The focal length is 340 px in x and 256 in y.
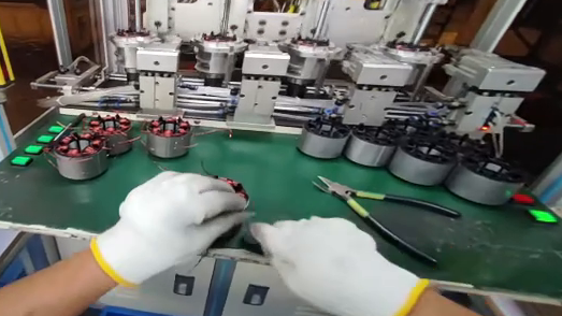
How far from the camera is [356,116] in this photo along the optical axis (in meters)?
0.553

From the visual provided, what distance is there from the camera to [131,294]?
2.928 feet

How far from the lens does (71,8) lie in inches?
97.40

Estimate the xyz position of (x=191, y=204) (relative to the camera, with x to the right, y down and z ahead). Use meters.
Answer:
(-0.072, 0.050, 0.280)

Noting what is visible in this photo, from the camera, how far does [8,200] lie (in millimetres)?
352

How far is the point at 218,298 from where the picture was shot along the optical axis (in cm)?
90.3

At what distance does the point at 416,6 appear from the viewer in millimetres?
648

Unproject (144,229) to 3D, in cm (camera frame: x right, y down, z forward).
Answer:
(-10.9, 7.8, 27.1)

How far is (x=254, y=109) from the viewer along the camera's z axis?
530mm

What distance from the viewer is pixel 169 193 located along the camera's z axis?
284mm

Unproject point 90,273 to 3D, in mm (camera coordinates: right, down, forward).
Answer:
(-149, 123, 263)

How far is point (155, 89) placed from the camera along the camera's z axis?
47.6 centimetres
